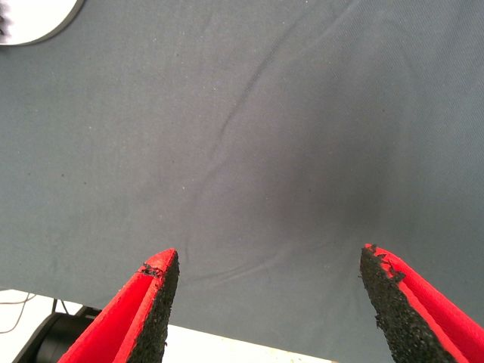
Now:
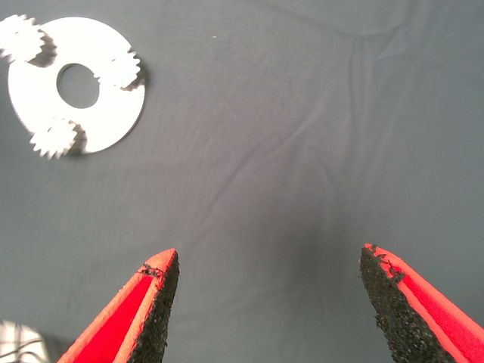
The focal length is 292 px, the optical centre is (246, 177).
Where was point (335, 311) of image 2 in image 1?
hidden
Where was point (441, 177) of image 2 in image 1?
out of view
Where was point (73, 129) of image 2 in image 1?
out of view
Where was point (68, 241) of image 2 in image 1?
[32, 189]
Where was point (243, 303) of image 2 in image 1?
[276, 261]
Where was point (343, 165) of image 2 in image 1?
[440, 52]
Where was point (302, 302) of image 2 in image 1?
[357, 258]
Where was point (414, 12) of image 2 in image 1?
out of view
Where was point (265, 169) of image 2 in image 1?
[306, 65]
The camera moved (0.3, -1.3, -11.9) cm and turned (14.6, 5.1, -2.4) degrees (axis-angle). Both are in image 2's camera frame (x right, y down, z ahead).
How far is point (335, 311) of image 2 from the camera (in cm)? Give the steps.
Match in image 1: hidden, so can't triangulate
Depth by eye: about 36.7 cm
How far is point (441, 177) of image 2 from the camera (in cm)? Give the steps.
Match in image 1: out of view, so can't triangulate
Depth by eye: about 35.4 cm
